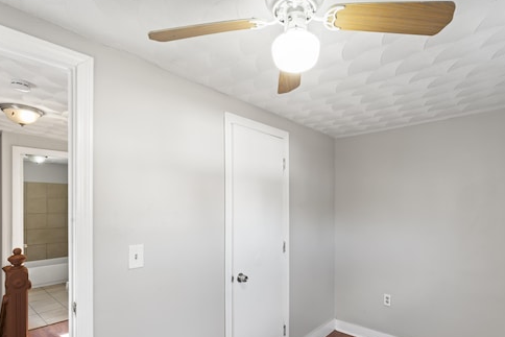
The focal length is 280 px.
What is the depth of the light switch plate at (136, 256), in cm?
155.6
